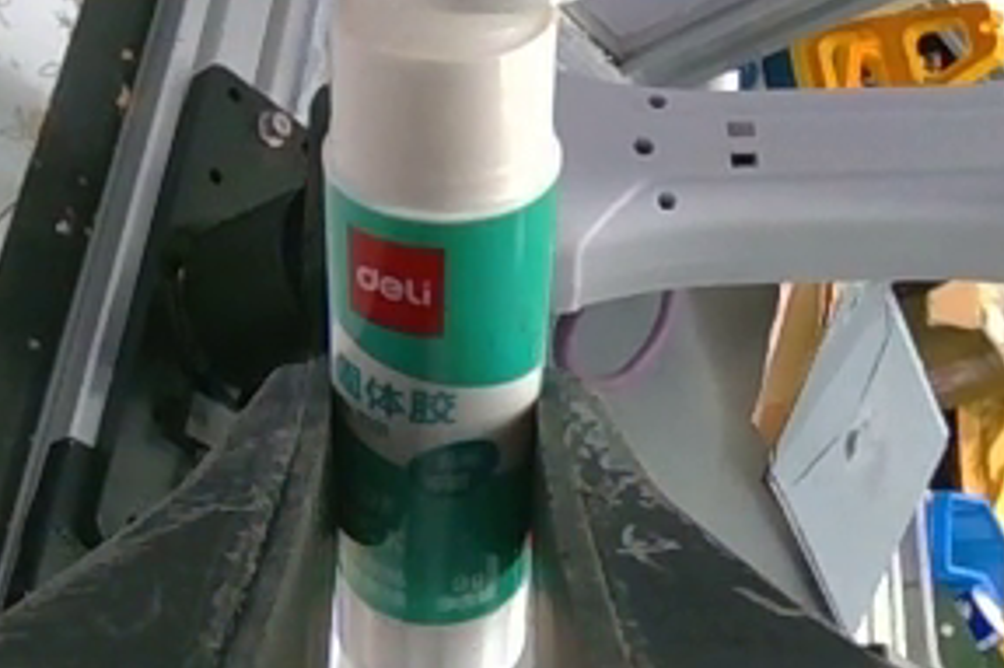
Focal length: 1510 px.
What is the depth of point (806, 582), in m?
0.833
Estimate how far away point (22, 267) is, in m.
0.497
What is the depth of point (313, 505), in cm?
12.0
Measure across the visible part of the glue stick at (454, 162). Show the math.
Actual size ≈ 1.8 cm
Endpoints: (323, 159), (557, 166)
Apparent size = √((557 - 323)² + (166 - 159)²) = 234 px
